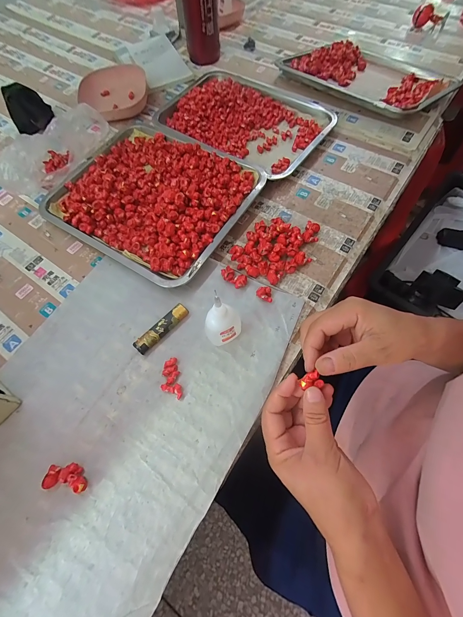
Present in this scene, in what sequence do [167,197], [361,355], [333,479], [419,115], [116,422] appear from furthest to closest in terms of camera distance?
[419,115] > [167,197] > [116,422] > [361,355] > [333,479]

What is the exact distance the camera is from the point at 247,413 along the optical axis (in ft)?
0.994

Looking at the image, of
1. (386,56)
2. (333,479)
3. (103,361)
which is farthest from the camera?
(386,56)

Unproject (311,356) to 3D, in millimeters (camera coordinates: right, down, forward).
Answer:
(77, 46, 257)

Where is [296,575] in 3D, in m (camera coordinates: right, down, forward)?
(0.087, 0.354, 0.355)

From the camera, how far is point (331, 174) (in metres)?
0.457

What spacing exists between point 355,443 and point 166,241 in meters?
0.384

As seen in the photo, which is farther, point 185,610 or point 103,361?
point 185,610

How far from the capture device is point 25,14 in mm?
757

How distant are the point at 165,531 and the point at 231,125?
2.056 feet

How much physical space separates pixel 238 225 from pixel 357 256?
0.187 metres

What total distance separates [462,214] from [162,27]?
0.904 m

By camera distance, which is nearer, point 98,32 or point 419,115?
point 419,115

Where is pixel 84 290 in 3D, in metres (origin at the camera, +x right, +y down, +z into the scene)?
(-0.213, -0.026, 0.389)

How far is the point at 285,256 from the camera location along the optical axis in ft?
1.276

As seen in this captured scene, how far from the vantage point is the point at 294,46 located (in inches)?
26.83

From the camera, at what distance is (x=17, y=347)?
0.354 m

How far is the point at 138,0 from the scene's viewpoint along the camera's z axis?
0.799 meters

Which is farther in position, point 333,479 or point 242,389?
point 242,389

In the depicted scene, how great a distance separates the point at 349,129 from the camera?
503 millimetres

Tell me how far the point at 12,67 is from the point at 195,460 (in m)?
0.971

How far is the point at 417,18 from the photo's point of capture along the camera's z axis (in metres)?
0.680

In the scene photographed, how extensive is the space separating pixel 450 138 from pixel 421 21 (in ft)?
1.941
